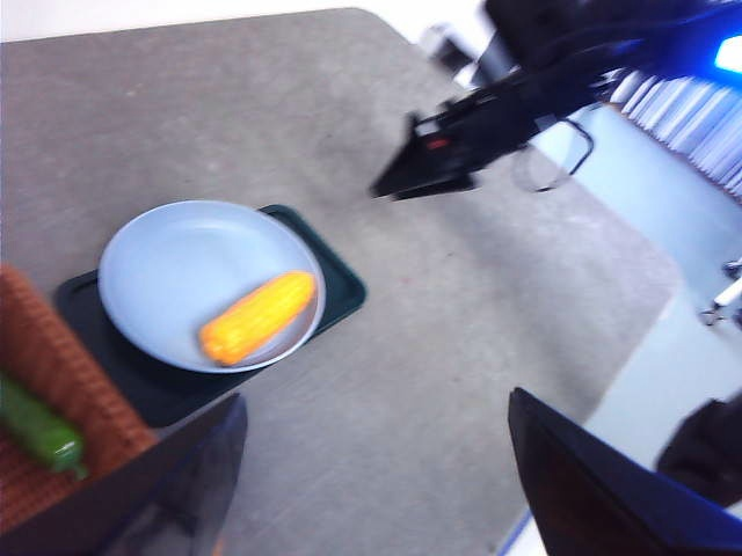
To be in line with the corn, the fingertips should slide 117 millimeters left.
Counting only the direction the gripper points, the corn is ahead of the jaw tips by 353 millimeters.
